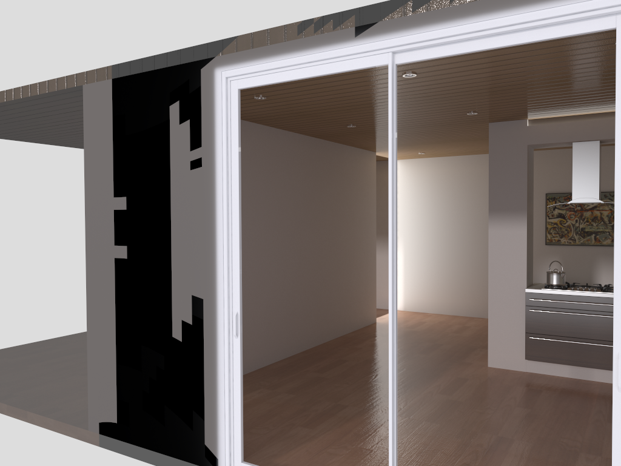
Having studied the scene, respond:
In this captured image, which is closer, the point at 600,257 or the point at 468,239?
the point at 600,257

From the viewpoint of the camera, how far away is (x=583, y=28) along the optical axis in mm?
2399

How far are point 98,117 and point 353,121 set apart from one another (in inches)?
106

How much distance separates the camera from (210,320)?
3.53 meters

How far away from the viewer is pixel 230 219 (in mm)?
3447

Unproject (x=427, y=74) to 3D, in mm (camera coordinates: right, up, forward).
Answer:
(846, 1150, 3899)

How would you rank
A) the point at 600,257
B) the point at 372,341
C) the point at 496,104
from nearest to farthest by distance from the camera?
the point at 496,104
the point at 372,341
the point at 600,257

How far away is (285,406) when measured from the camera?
15.6 feet

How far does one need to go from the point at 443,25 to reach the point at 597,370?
429 centimetres

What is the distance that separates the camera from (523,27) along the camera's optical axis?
98.4 inches

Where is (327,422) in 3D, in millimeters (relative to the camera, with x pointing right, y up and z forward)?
(136, -1541, 4387)

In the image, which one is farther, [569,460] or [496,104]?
[496,104]

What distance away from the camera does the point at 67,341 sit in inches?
289

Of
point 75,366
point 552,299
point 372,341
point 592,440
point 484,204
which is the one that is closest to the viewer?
point 592,440

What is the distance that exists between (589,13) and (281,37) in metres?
1.63

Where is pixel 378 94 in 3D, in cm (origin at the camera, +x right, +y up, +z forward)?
(57, 117, 455)

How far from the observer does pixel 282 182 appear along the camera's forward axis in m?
6.32

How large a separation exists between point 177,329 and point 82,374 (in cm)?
274

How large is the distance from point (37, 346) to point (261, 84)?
555cm

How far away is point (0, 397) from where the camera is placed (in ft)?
16.6

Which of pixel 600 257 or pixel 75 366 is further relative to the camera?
pixel 600 257

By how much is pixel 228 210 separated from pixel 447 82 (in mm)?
2002

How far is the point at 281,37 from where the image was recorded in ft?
10.4
